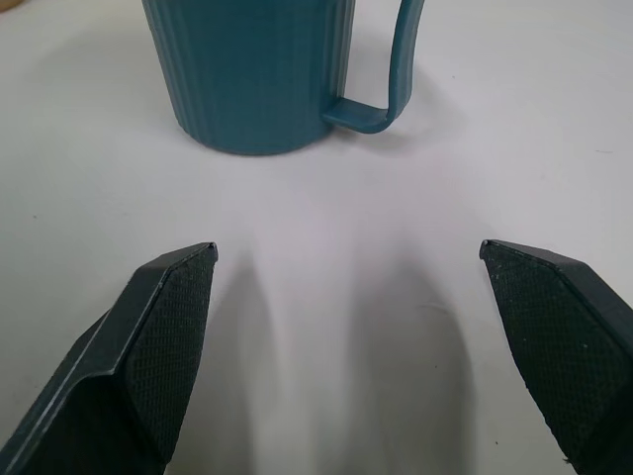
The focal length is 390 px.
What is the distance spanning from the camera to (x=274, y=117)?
143mm

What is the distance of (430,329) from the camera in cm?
11.1

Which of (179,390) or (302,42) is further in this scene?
(302,42)

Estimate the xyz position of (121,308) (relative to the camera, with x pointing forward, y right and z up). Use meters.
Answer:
(0.065, -0.032, -0.012)

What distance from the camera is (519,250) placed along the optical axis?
0.085 meters

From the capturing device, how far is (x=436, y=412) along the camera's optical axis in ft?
0.326

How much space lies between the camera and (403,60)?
0.133 metres

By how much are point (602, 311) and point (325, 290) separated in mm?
71

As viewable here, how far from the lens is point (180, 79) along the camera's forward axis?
137 mm

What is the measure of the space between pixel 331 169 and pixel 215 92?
5.2cm

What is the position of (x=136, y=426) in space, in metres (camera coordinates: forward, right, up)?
(0.061, -0.027, -0.030)

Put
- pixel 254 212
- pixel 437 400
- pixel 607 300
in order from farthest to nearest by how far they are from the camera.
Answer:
1. pixel 254 212
2. pixel 437 400
3. pixel 607 300

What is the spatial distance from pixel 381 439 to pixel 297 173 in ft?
0.320

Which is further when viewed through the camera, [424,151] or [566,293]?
[424,151]

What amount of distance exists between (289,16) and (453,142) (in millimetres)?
89

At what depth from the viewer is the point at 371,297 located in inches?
4.63

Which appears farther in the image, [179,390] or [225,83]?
[225,83]

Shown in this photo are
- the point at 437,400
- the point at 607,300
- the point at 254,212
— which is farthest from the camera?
the point at 254,212

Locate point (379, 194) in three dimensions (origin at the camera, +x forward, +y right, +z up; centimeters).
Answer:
(14.6, 2.6, 1.6)

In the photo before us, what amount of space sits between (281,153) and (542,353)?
0.117 meters

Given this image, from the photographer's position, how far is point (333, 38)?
0.131 metres

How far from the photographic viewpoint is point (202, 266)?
0.293ft

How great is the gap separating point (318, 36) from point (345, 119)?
0.034m
